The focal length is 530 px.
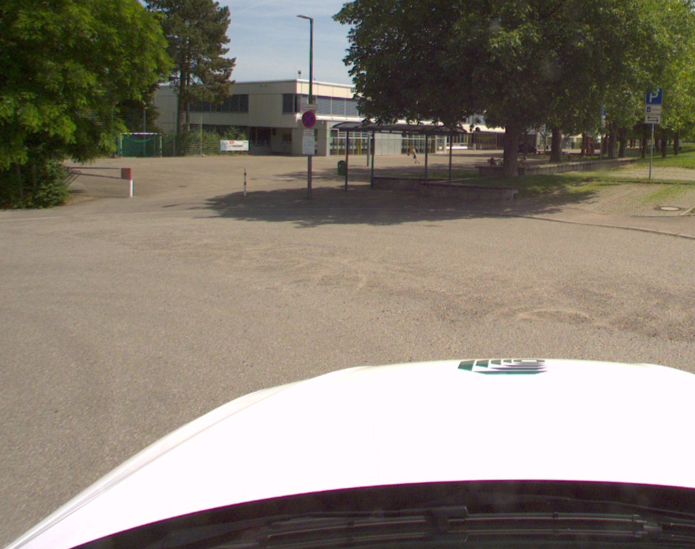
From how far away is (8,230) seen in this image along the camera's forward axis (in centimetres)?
1520

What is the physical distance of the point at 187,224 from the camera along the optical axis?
1459cm

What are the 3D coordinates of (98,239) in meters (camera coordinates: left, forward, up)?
(4.85, 12.76, 0.85)

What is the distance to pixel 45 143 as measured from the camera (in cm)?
1907

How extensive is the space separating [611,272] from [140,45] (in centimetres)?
1832

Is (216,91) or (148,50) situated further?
(216,91)

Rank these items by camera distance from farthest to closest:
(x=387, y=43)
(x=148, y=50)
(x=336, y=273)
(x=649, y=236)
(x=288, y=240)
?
(x=148, y=50) > (x=387, y=43) > (x=288, y=240) > (x=649, y=236) > (x=336, y=273)

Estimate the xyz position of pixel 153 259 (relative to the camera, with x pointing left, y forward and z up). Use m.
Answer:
(2.96, 9.87, 0.32)

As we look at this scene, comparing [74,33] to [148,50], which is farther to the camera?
[148,50]

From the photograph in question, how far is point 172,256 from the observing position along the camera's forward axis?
10004mm

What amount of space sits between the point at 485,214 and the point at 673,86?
25203mm

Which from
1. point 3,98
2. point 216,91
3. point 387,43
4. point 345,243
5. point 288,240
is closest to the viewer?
point 345,243

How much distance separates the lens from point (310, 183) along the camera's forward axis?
84.6ft

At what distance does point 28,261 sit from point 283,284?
5.24 m

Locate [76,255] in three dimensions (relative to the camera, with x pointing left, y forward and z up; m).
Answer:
(4.38, 10.75, 0.45)

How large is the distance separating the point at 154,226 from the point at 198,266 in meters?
6.17

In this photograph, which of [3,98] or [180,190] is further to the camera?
[180,190]

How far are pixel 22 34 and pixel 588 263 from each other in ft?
53.9

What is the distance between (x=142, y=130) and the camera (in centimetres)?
5282

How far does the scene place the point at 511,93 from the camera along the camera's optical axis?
47.3 feet

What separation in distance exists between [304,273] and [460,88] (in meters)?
8.66

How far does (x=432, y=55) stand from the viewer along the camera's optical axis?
58.1 ft

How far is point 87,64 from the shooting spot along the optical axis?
21278 millimetres
